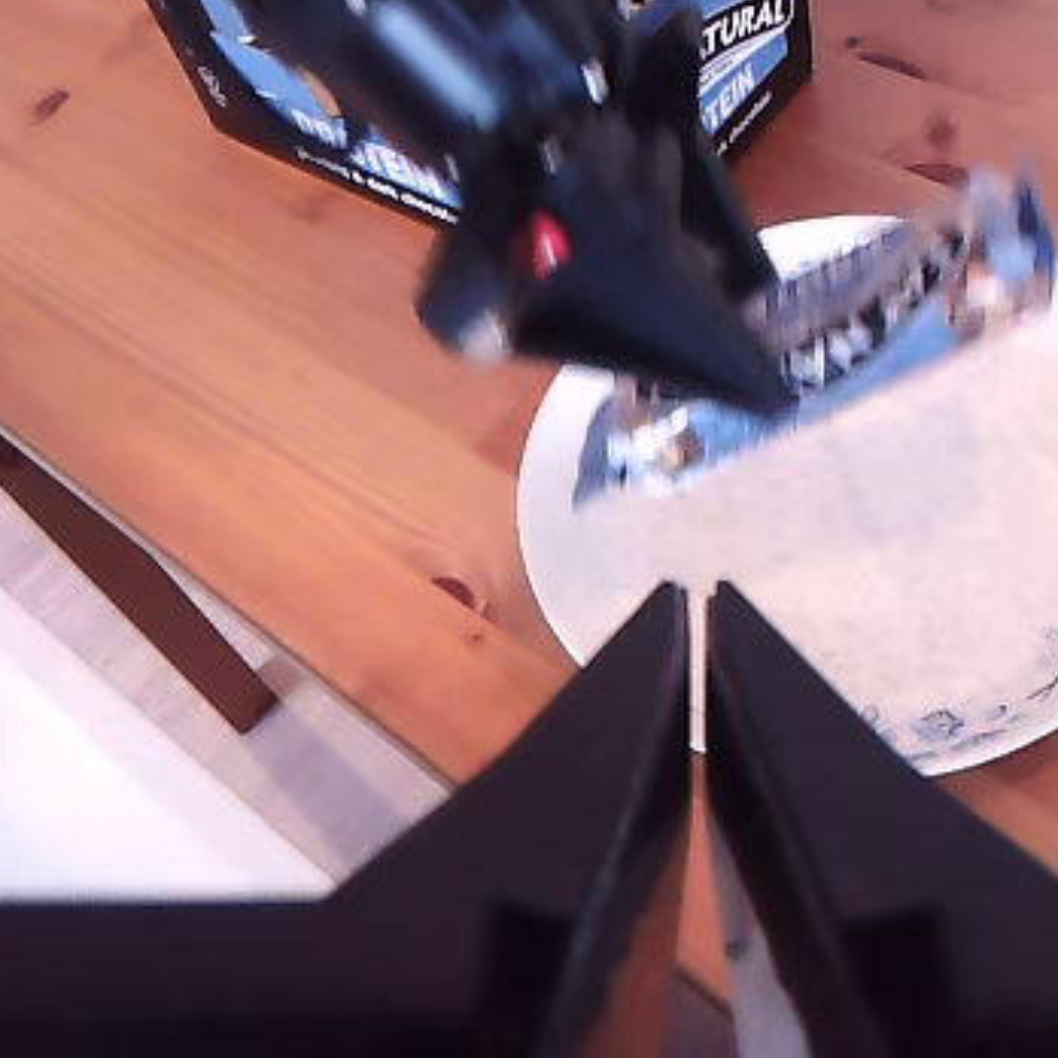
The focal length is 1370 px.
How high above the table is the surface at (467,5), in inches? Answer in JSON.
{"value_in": 8.3}
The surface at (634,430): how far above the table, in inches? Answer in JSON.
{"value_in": 3.7}
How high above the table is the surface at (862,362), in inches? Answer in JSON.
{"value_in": 4.6}
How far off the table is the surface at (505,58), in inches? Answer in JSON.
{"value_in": 7.9}
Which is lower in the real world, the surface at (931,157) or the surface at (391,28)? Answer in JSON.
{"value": "surface at (931,157)"}
